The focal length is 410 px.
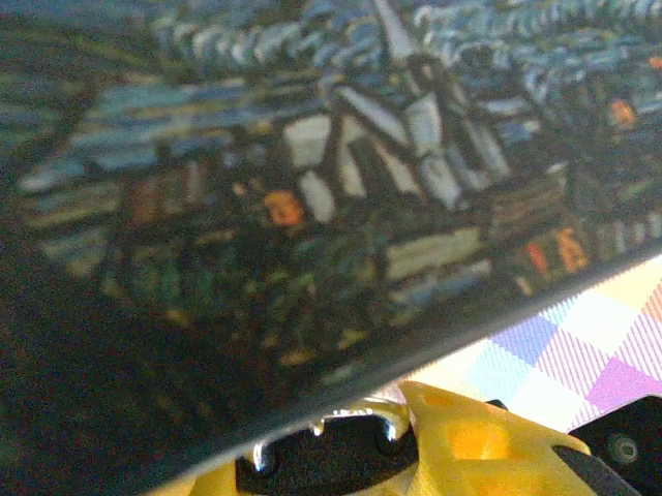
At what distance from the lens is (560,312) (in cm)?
73.2

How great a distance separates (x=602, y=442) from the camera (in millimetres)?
133

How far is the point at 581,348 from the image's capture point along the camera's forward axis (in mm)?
699

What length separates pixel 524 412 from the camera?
2.291ft

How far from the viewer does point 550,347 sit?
71.8 centimetres

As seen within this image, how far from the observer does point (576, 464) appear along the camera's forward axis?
5.8 centimetres

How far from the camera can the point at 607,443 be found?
0.432ft

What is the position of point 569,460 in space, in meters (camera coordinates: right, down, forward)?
(0.036, 0.031, 0.059)

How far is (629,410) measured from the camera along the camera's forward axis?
129 millimetres

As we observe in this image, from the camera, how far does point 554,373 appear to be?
0.702 metres

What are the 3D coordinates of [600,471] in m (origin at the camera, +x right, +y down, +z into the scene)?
(0.039, 0.031, 0.057)

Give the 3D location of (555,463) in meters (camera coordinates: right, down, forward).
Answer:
(0.034, 0.031, 0.058)
